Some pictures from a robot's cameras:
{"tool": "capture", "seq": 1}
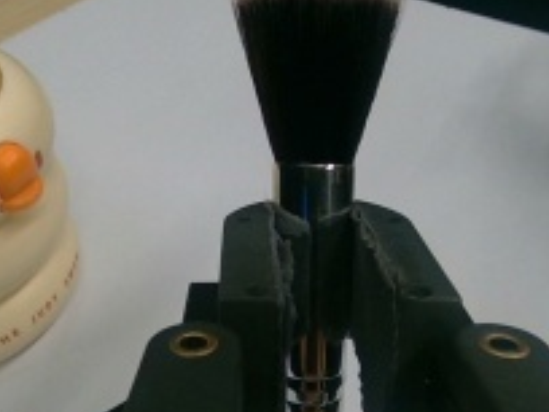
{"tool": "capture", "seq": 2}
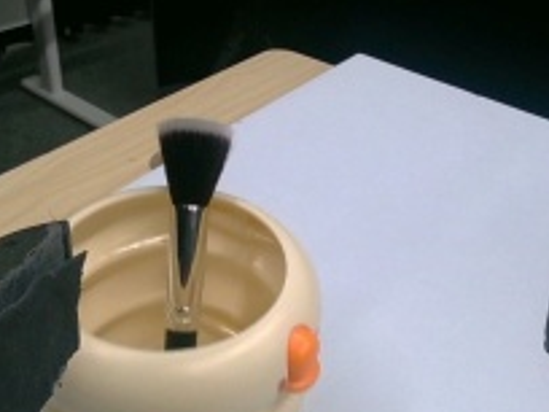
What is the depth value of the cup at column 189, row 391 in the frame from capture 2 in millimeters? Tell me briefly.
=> Roughly 166mm.
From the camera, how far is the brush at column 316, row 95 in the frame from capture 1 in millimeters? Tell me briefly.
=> I'd say 84mm.
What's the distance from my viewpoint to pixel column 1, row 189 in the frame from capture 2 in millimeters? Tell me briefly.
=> Its depth is about 406mm.
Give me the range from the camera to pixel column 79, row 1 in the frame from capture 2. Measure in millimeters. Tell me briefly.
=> About 2166mm.
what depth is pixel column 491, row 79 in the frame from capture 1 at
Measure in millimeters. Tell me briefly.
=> 430mm, roughly.
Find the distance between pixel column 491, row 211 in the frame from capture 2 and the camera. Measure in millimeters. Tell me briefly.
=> Somewhere near 408mm.
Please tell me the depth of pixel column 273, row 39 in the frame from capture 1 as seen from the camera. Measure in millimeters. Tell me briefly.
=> Looks like 81mm.
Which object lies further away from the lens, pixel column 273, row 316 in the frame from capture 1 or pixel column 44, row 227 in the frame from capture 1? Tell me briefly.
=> It would be pixel column 44, row 227 in the frame from capture 1.
